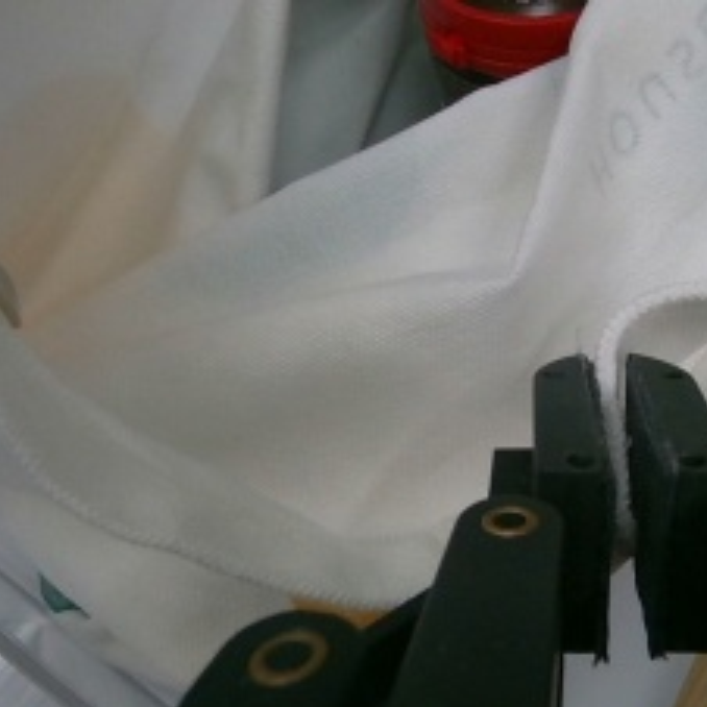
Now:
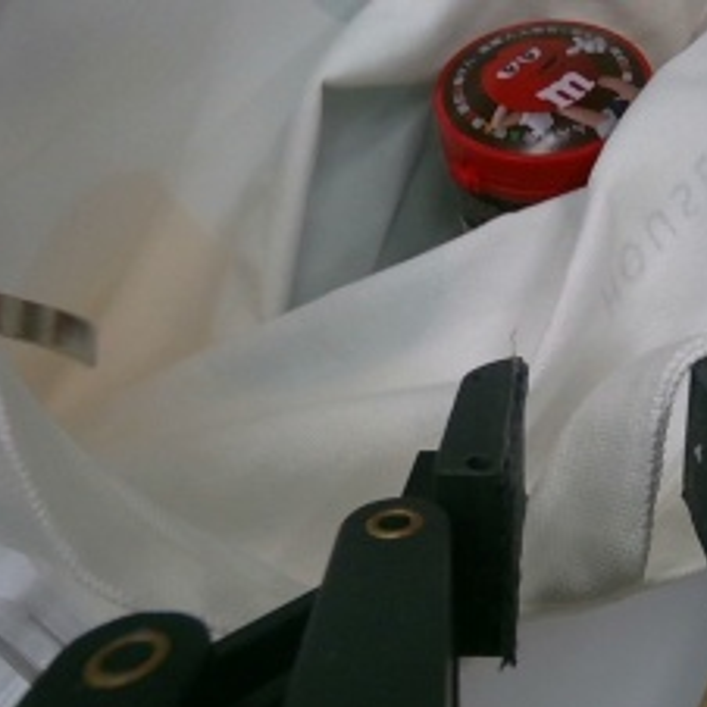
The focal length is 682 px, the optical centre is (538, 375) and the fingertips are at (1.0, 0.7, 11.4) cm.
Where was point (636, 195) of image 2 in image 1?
[627, 55]
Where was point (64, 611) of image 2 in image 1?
[0, 539]
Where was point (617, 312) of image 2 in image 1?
[609, 191]
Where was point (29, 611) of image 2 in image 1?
out of view
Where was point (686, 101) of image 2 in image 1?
out of view
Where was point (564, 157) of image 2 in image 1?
[563, 20]
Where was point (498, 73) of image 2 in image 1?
out of view
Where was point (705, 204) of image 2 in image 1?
out of view
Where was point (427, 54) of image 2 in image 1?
out of view
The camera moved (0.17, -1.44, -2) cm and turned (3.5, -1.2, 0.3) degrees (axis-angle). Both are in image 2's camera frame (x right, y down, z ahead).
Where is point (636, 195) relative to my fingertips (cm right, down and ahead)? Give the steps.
Match in image 1: (627, 55)
Lens distortion: small
With the camera's turn undone = (627, 55) rotated by (-3.5, 1.2, -0.3) degrees = (638, 103)
Parallax in y = 103 - 195 = -92 px
Pixels from centre = 103 - 375 = -272 px
Depth = (focal length * move down - pixels from centre * move ahead) / parallax = (682 * (-1.44) - (-272) * (-2)) / (-92) = (-982.08 - 544) / (-92) = -1526.08 / (-92) = 16.6 cm
Right of the camera = (x - centre x) * depth / focal length = (636 - 538) * 16.6 / 682 = 2.4 cm
Down from the camera = (y - centre y) * depth / focal length = (195 - 375) * 16.6 / 682 = -4.4 cm
Offset = (right, down, depth) - fingertips = (2.4, -4.4, 16.6) - (1.0, 0.7, 11.4) = (1.4, -5.1, 5.2) cm
Would the fingertips close on that exact spot? no
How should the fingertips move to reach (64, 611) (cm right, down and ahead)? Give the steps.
Match in image 1: (0, 539)
Lens distortion: small
With the camera's turn undone = (0, 539) rotated by (-3.5, 1.2, -0.3) degrees = (15, 584)
Parallax in x = 15 - 64 = -49 px
Pixels from centre = 15 - 538 = -523 px
Depth = (focal length * move right - pixels from centre * move ahead) / parallax = (682 * 0.17 - (-523) * (-2)) / (-49) = (115.94 - 1046) / (-49) = -930.06 / (-49) = 19.0 cm
Right of the camera: about -13.4 cm
Down from the camera: about 6.7 cm
Offset = (right, down, depth) - fingertips = (-13.4, 6.7, 19.0) - (1.0, 0.7, 11.4) = (-14.4, 6.0, 7.6) cm
Would the fingertips close on that exact spot? no
